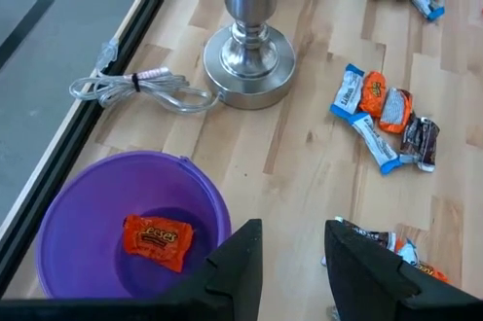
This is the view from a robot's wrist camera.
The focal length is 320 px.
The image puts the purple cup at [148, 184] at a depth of 32.4 centimeters.
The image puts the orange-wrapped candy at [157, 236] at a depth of 34.8 centimeters.
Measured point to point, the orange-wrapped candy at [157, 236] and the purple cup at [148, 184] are 6.3 centimeters apart.
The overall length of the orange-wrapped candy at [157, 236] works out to 7.6 centimeters.
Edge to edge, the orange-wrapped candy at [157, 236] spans 4.6 centimeters.
